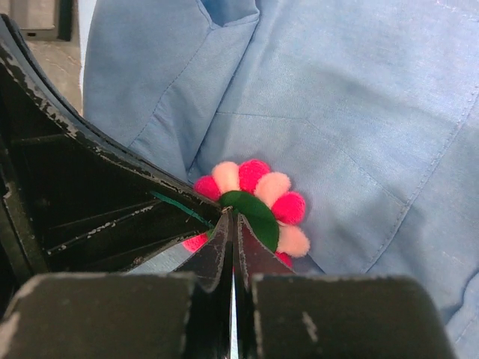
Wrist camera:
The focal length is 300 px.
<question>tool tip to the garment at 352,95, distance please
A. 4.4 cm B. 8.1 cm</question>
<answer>B</answer>
